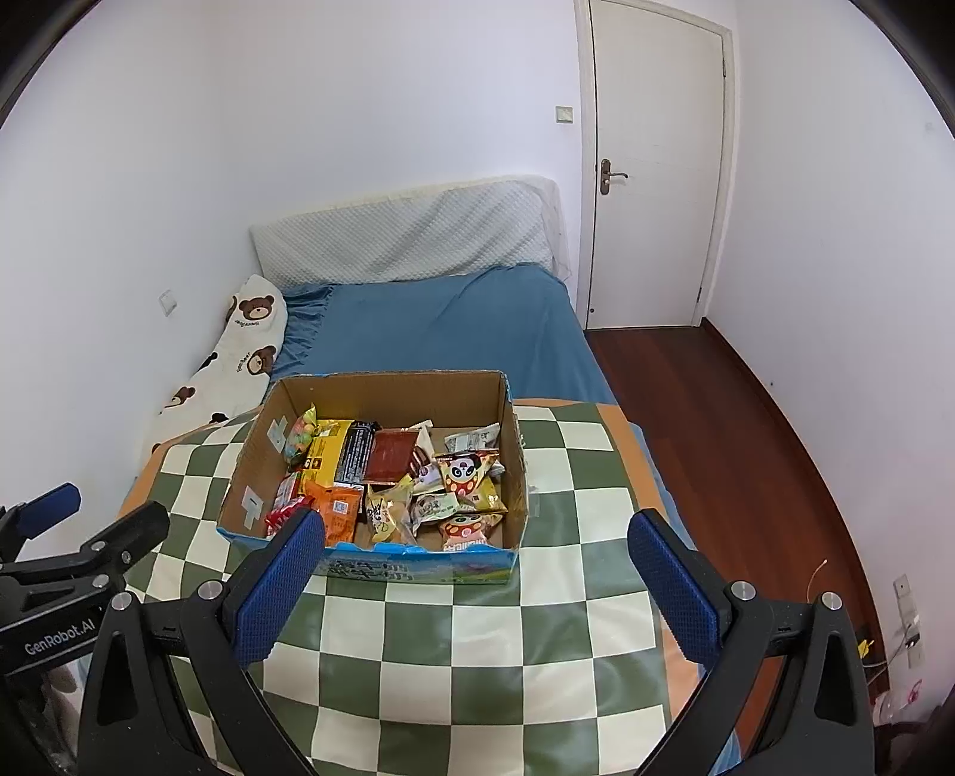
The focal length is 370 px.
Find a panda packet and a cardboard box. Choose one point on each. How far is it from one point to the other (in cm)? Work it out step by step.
Panda packet: pixel (462, 470), depth ~ 43.7 cm
Cardboard box: pixel (399, 400), depth ~ 51.3 cm
Gap across the image ~ 12.6 cm
Depth gap = 51.3 - 43.7 = 7.6 cm
Straight-line distance = sqrt(gap across the image**2 + depth gap**2) = sqrt(12.6**2 + 7.6**2) = 14.7 cm
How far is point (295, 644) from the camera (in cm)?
33.2
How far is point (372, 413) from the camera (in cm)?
52.8
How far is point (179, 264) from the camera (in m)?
1.038
